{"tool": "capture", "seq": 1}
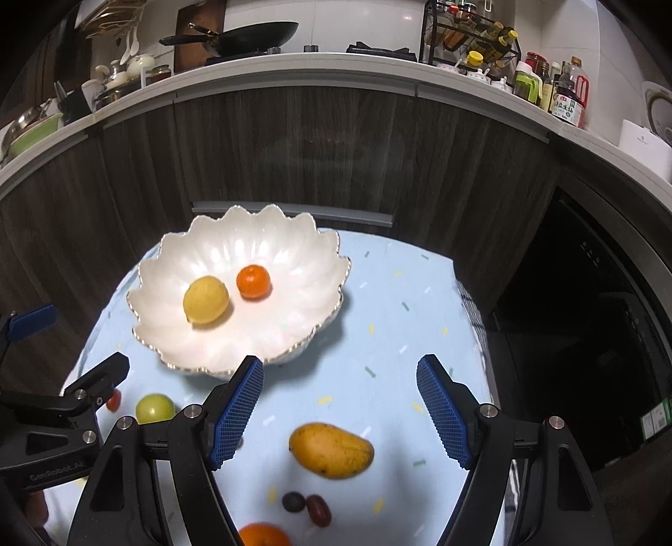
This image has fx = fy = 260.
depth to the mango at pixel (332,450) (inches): 7
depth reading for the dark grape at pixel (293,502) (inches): 6
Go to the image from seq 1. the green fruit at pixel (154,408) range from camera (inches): 7
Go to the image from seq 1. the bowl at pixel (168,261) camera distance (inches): 13
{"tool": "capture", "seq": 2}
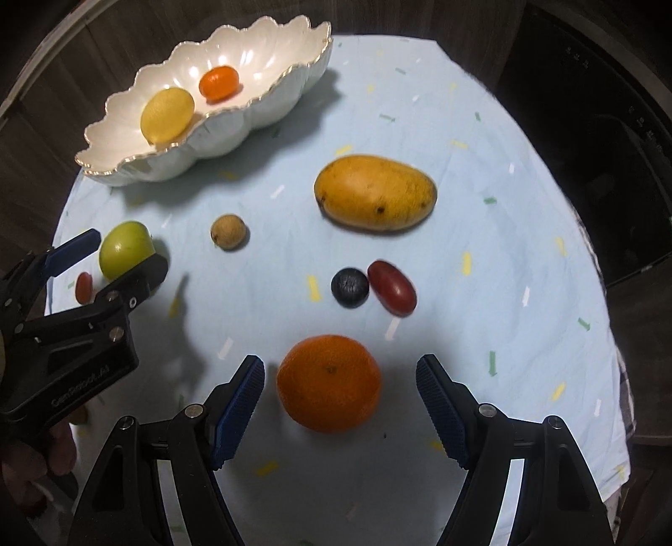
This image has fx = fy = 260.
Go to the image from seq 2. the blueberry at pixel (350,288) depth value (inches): 5
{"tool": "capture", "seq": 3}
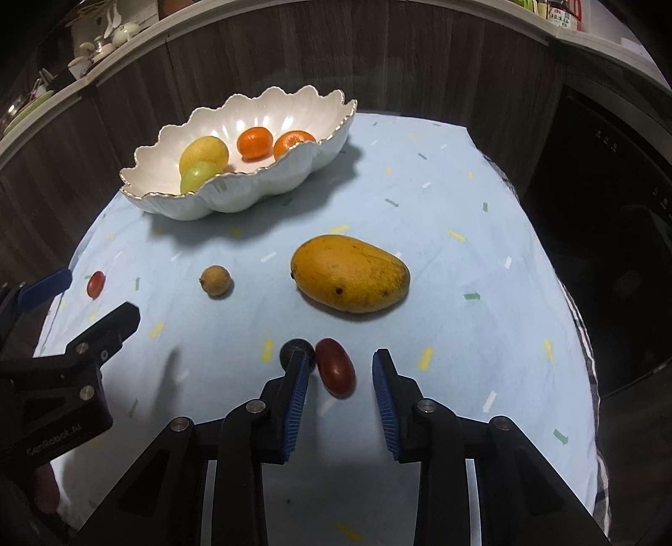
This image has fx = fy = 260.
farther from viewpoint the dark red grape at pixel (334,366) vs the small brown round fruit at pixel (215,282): small brown round fruit
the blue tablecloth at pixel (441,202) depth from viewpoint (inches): 9
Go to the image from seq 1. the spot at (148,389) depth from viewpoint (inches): 9
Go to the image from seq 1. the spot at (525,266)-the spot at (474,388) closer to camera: spot at (474,388)
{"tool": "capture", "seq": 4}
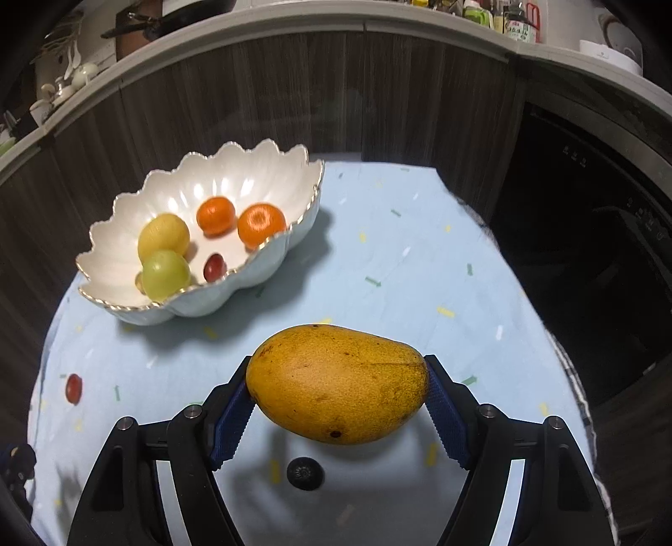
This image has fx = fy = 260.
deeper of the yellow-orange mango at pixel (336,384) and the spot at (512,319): spot at (512,319)
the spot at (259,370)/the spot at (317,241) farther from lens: spot at (317,241)
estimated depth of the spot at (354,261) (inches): 9
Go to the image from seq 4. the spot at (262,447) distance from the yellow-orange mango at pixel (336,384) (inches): 4
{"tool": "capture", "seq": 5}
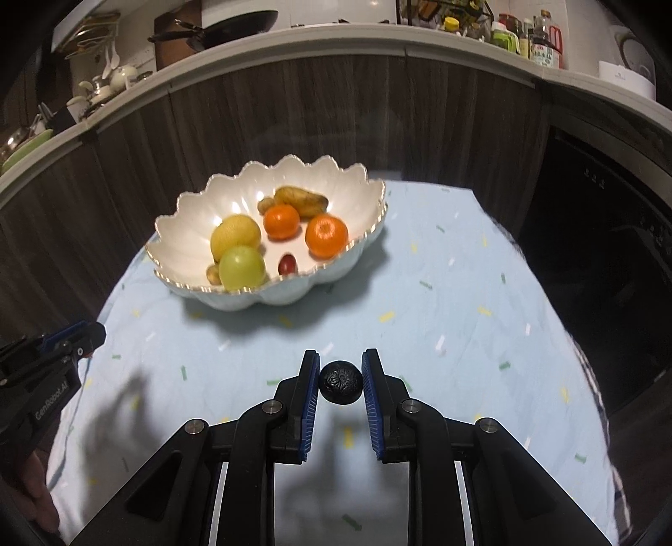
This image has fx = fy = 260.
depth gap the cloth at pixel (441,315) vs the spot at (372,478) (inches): 4
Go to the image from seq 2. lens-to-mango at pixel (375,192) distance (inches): 5
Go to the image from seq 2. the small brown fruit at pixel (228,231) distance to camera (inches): 6
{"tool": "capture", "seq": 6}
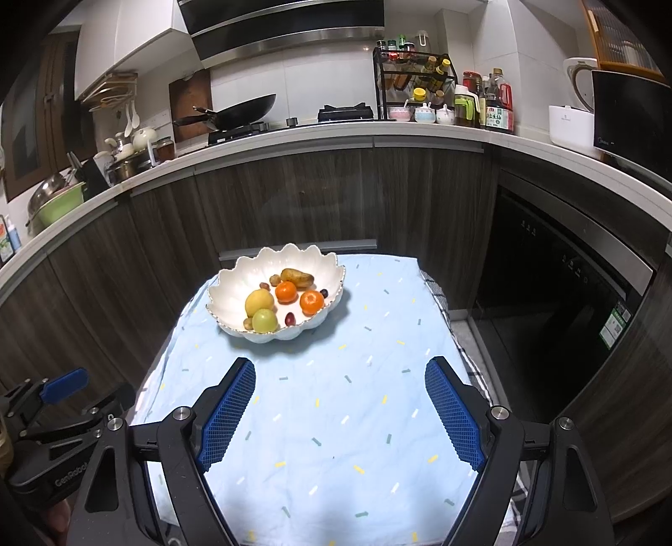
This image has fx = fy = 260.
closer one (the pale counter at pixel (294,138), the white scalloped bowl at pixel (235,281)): white scalloped bowl
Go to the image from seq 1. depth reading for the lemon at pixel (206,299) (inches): 11
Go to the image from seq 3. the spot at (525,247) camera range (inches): 7
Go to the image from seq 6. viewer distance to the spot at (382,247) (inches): 34
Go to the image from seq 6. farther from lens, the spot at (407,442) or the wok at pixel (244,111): wok at pixel (244,111)
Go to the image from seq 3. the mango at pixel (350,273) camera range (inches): 6
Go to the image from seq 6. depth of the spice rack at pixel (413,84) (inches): 34
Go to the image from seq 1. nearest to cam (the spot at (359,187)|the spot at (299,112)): spot at (299,112)
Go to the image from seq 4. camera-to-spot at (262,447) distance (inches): 5
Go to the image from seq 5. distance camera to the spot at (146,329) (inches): 9
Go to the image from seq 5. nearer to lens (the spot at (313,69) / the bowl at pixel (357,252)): bowl at pixel (357,252)
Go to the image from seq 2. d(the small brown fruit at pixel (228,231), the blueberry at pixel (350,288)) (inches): 3
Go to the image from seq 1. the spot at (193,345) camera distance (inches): 11
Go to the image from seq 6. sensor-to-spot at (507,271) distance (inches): 27
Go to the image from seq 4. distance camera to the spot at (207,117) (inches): 17
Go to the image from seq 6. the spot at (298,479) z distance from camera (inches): 10
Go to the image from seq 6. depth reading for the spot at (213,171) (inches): 28
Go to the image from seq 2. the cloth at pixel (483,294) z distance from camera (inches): 6
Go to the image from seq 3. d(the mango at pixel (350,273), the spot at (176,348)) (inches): 5
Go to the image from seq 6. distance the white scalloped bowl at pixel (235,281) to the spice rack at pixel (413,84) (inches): 44
